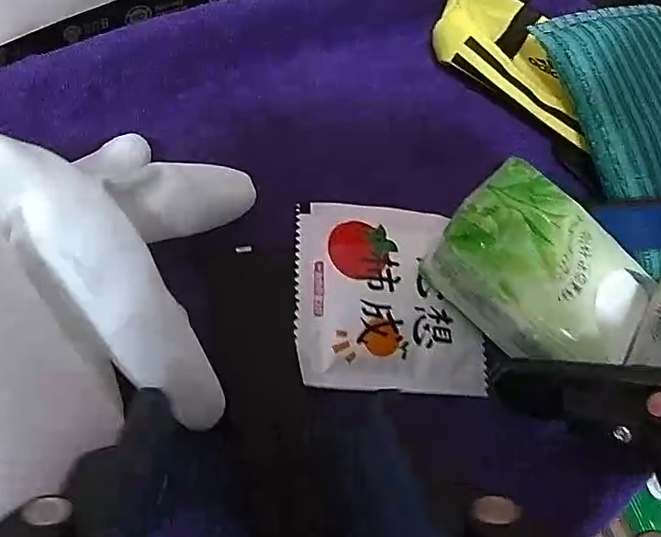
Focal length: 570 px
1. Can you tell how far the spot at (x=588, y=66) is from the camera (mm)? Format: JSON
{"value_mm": 189}
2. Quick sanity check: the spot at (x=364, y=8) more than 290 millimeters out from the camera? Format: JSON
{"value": false}
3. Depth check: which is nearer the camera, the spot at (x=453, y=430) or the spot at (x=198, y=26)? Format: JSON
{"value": "spot at (x=453, y=430)"}
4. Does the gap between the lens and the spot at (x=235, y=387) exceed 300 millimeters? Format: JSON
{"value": false}
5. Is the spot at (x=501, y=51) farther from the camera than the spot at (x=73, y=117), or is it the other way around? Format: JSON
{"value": "spot at (x=501, y=51)"}
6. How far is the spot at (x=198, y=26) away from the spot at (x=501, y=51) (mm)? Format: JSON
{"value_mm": 123}
